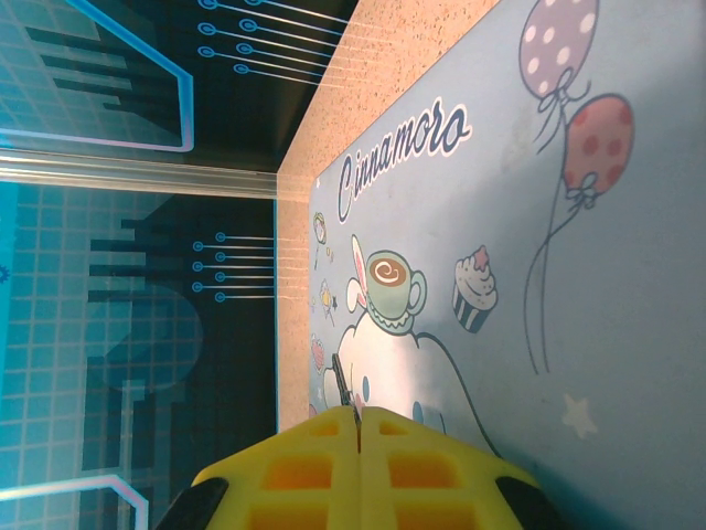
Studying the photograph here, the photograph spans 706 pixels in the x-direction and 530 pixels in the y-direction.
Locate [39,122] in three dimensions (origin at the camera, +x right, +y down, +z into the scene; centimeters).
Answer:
(-44.2, -20.7, 59.9)

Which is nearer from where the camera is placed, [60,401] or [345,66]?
[345,66]

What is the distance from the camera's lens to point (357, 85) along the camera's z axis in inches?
14.62

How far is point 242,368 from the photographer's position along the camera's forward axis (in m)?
0.77

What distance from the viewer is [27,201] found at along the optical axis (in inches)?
27.36

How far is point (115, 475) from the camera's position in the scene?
0.68m

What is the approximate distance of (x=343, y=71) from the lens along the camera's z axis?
41.0cm

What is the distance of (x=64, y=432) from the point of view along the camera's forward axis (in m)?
0.67

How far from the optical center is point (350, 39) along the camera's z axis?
1.293 ft

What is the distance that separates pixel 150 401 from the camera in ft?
2.34

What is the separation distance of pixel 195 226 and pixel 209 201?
5.3cm

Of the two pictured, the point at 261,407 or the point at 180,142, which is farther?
the point at 261,407

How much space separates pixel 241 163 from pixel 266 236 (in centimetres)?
14.1

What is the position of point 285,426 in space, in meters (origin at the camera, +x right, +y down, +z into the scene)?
(-0.105, 0.237, 0.649)

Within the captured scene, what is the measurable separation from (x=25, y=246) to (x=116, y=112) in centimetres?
29.0

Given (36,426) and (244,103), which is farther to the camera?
(36,426)

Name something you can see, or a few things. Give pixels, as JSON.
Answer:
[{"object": "key", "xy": [343, 384]}]

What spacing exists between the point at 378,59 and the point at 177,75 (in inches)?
11.88
